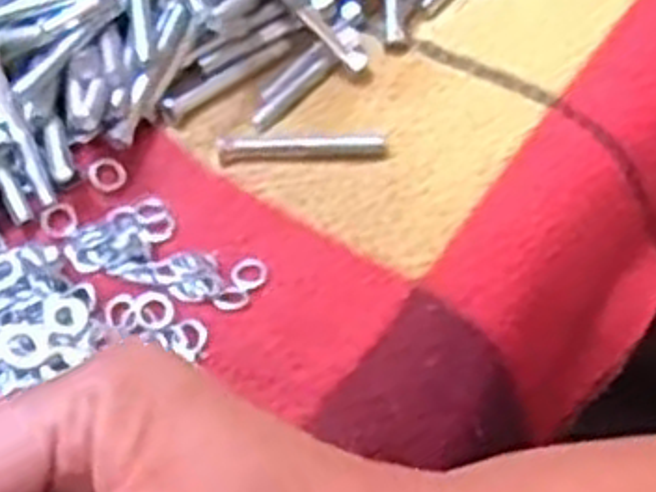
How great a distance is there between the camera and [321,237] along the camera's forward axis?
40.7 centimetres

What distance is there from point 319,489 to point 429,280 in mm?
147

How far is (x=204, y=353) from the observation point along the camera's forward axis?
37.7cm

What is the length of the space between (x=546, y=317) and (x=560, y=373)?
0.022 meters

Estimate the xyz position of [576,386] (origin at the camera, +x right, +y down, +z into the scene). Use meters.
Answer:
(0.087, 0.049, 0.429)

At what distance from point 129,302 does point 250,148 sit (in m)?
0.076

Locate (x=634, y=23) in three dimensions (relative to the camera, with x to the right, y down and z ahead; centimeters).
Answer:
(11.7, -8.5, 46.7)

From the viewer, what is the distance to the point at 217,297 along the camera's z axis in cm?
39.1

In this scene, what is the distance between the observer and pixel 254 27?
44.7cm

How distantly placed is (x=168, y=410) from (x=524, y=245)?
17.8 cm

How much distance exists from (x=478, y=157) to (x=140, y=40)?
125 millimetres

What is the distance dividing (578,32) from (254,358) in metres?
0.187

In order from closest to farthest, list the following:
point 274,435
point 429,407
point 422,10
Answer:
point 274,435
point 429,407
point 422,10

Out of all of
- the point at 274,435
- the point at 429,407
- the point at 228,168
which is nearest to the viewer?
the point at 274,435

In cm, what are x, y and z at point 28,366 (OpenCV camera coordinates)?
(-9.1, 3.6, 37.0)

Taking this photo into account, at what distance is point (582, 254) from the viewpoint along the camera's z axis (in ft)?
1.403

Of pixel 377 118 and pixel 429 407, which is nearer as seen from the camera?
pixel 429 407

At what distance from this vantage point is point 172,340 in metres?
0.377

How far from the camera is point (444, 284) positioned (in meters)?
0.395

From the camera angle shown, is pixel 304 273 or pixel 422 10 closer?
pixel 304 273

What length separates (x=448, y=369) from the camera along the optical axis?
38.7 centimetres

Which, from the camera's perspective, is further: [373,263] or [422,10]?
[422,10]

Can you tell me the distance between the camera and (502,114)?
0.436 m
